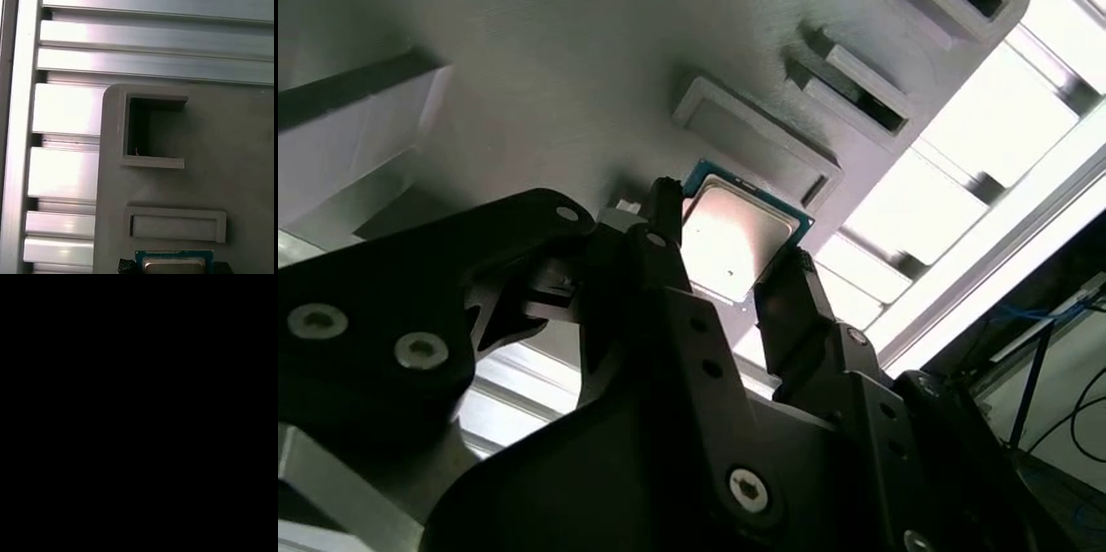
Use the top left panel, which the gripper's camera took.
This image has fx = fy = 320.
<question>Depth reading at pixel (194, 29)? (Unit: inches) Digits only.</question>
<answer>8</answer>
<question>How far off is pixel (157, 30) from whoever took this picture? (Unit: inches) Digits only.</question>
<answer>8</answer>
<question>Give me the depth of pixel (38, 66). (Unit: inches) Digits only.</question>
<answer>8</answer>
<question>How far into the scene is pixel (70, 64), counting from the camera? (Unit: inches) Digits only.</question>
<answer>8</answer>
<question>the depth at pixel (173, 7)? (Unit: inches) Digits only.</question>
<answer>8</answer>
